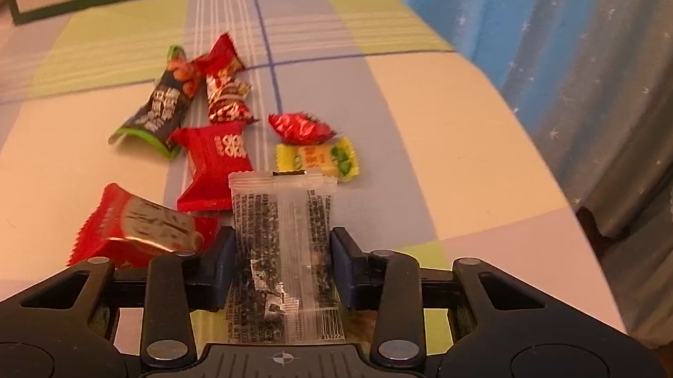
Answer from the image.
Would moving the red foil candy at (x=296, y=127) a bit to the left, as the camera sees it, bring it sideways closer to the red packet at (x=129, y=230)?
Yes
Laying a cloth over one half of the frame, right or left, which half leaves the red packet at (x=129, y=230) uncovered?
Right
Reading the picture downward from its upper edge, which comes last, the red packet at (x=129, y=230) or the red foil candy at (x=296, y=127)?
The red packet
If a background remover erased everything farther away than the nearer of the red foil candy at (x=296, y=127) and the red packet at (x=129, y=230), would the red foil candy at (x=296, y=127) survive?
No
